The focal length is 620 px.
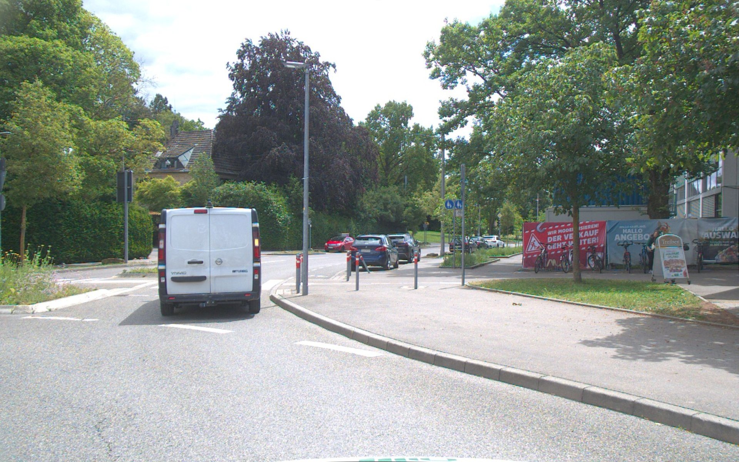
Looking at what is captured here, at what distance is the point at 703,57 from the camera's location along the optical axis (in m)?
8.74

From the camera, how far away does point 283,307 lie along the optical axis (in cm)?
1297

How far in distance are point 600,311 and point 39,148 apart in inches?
925

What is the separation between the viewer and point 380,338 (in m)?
8.44

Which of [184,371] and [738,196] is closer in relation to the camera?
[184,371]

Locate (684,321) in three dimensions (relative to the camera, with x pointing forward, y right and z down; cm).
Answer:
(914, 455, 132)

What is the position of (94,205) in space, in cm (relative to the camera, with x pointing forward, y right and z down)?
(3341, -1512, -114)

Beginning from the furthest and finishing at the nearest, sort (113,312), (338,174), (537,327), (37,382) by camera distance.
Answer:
1. (338,174)
2. (113,312)
3. (537,327)
4. (37,382)

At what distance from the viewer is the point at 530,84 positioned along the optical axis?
17.0 metres

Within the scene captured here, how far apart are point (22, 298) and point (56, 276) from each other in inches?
45.5

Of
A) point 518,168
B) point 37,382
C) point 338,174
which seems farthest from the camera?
point 338,174

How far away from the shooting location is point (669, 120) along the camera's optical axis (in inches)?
361

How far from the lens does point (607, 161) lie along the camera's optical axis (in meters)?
17.4

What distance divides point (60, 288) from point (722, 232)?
2362 centimetres

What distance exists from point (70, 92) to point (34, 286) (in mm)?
23822

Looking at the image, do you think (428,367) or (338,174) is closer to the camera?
(428,367)

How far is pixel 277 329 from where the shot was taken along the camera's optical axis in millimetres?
9901

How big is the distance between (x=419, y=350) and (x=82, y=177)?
2802cm

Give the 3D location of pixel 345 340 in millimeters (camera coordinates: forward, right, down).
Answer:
(8891, -431, 1539)

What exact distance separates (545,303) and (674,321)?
109 inches

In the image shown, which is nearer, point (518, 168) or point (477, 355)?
point (477, 355)

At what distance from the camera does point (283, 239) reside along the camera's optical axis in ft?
181

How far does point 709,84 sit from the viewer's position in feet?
26.5
